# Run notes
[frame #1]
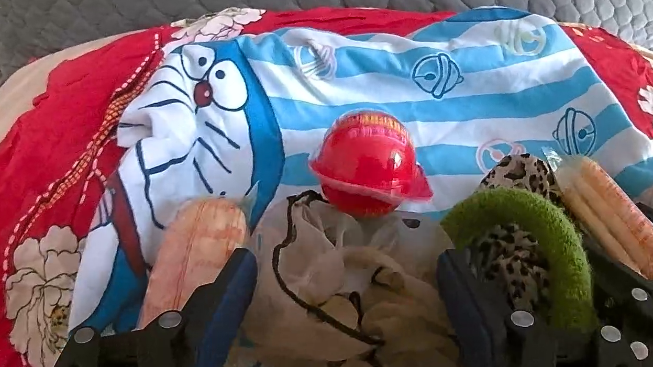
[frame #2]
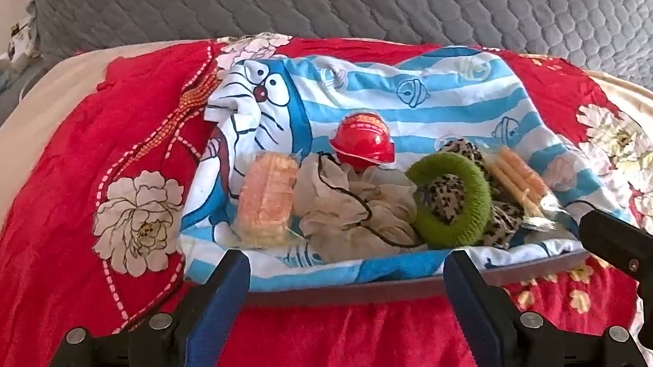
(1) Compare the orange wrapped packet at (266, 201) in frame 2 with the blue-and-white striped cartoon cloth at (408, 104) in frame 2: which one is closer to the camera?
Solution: the orange wrapped packet
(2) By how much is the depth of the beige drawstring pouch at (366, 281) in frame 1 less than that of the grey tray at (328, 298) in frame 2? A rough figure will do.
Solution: 0.07m
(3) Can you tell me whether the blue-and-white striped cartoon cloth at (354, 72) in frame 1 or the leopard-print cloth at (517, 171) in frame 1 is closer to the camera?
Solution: the leopard-print cloth
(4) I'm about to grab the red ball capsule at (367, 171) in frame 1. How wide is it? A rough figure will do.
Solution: 0.05m
